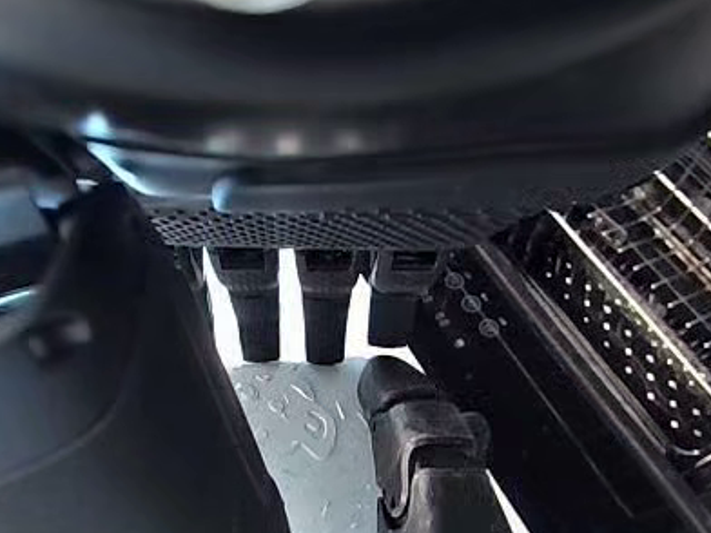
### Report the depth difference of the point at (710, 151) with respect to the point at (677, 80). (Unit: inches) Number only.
19.4

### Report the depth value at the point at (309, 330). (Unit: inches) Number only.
5.8

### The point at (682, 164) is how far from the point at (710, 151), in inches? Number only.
0.9

